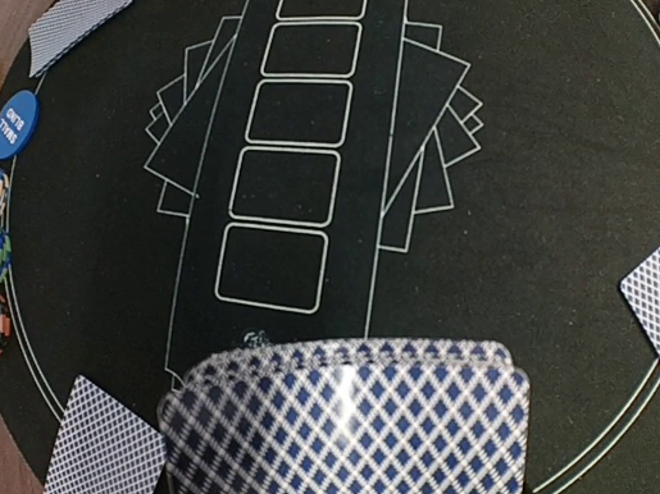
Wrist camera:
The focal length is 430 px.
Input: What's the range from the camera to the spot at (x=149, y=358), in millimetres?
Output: 181 mm
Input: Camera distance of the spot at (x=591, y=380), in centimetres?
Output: 14.4 cm
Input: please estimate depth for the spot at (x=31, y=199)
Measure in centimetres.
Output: 21.4 cm
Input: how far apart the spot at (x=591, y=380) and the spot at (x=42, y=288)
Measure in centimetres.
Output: 26.9 cm
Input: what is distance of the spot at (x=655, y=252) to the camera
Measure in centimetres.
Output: 14.6 cm
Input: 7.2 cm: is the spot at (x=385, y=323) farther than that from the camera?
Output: yes
